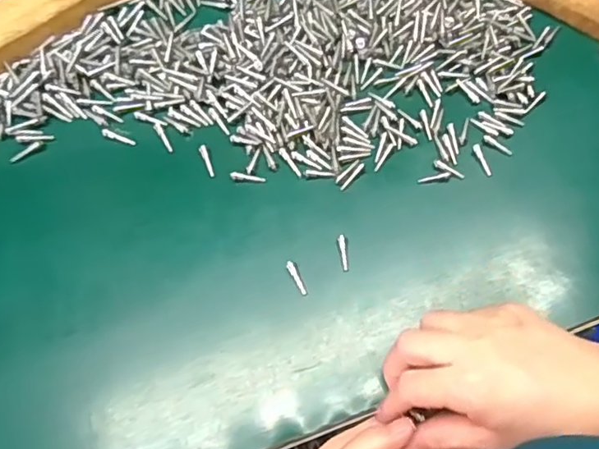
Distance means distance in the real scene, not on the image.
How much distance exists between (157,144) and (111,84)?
2.34 inches

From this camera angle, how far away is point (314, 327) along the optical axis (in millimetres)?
384

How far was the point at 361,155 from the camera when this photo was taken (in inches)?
16.48

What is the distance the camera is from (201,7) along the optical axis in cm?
47.2

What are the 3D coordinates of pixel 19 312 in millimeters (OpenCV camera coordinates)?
(-175, 55, 397)

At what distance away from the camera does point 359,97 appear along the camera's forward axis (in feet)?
1.428

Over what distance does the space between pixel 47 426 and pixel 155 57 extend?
26.0 cm

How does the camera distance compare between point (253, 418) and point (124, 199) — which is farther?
point (124, 199)

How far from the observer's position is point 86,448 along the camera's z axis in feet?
1.215

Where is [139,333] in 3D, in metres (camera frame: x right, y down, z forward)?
(-0.101, 0.070, 0.393)

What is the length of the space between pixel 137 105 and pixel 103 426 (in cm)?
22.1

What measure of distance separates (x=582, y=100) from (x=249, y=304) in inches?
11.50

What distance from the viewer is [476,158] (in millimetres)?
415

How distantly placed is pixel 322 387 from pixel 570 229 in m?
0.206

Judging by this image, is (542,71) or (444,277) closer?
(444,277)

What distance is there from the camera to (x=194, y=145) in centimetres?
43.2

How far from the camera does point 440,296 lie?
384 millimetres

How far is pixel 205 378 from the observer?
381 millimetres

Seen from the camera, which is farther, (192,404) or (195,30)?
(195,30)

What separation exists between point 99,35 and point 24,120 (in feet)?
0.275

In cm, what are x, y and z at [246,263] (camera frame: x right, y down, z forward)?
(-3.4, 2.6, 40.0)
